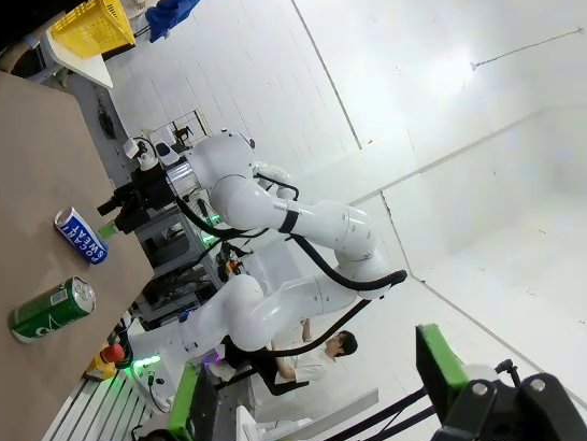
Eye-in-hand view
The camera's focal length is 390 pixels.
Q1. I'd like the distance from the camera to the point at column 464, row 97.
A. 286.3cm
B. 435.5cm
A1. B

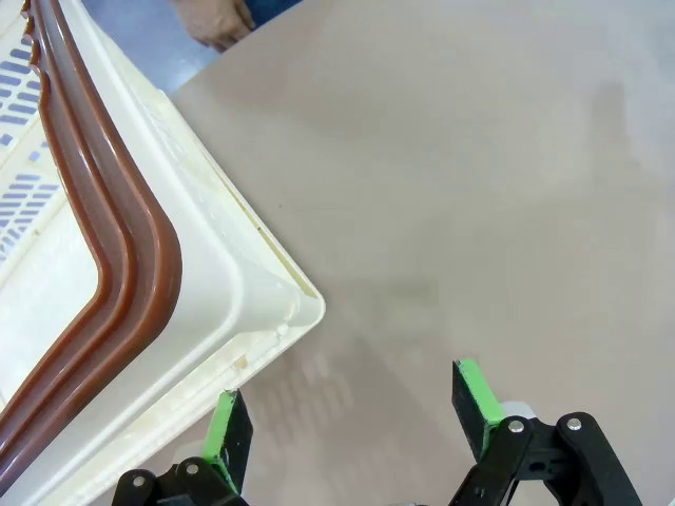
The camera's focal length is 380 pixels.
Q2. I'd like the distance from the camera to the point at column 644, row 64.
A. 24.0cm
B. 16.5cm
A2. A

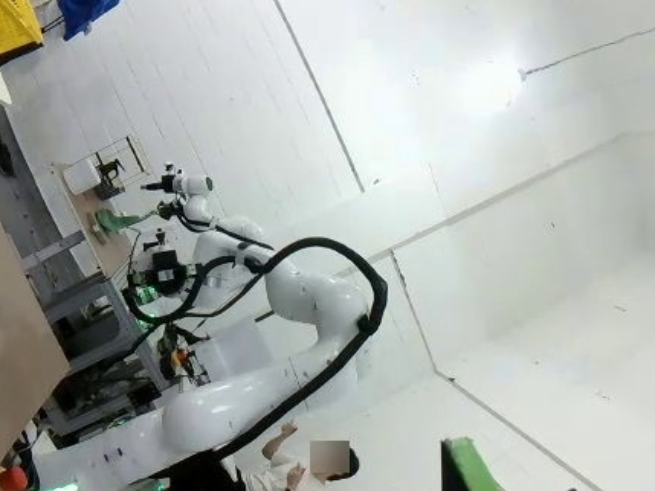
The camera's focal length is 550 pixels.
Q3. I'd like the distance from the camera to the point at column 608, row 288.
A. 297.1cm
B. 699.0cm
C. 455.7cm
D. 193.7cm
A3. C

